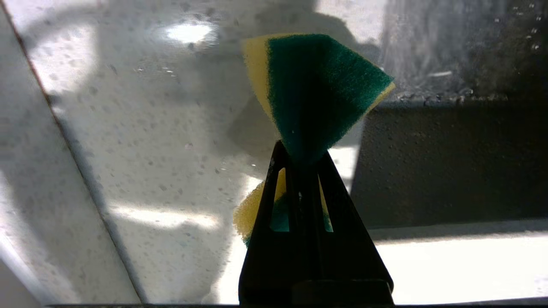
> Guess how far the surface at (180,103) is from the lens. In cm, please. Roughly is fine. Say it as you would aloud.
Fourteen centimetres
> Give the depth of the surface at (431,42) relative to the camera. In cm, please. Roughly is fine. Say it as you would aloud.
Thirty-four centimetres
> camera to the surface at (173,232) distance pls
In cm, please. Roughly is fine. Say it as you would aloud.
Nineteen centimetres
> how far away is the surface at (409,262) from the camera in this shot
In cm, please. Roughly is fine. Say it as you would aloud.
Twenty-two centimetres
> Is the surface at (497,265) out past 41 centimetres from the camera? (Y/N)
N
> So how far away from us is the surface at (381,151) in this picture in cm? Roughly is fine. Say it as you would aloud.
Thirty-one centimetres
